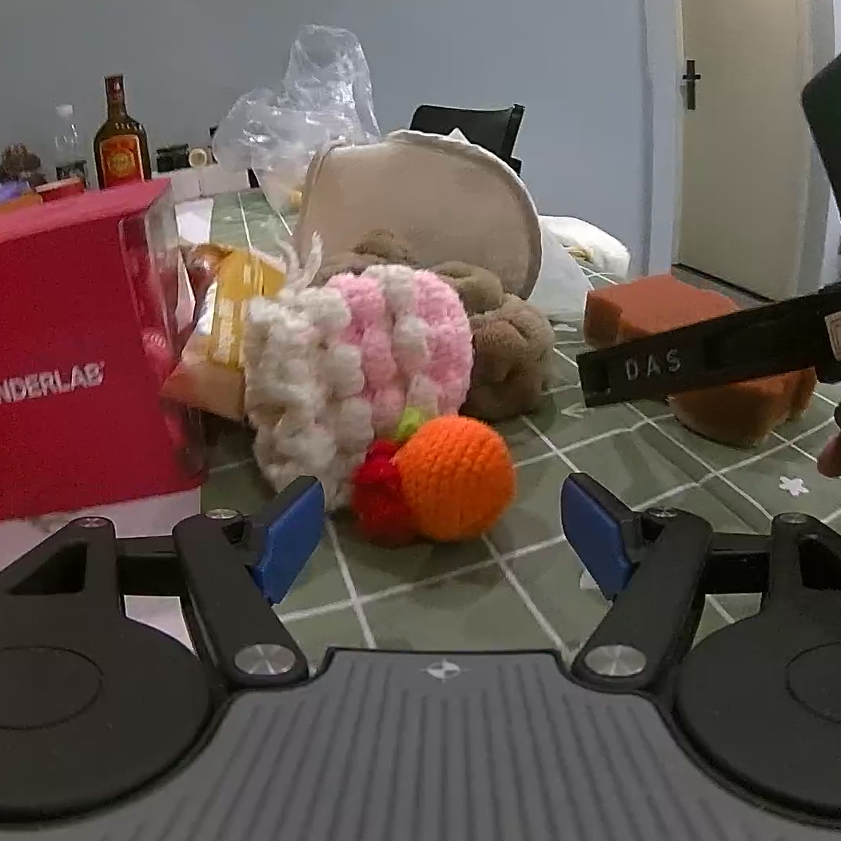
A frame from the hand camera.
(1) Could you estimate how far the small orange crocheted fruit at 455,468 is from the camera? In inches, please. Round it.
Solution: 7 in.
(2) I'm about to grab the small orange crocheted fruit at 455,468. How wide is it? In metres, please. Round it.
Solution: 0.04 m.
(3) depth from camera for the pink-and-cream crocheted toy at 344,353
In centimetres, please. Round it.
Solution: 20 cm.
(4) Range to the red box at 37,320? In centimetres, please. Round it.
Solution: 18 cm.
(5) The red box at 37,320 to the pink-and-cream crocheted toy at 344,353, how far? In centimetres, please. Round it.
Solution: 12 cm.
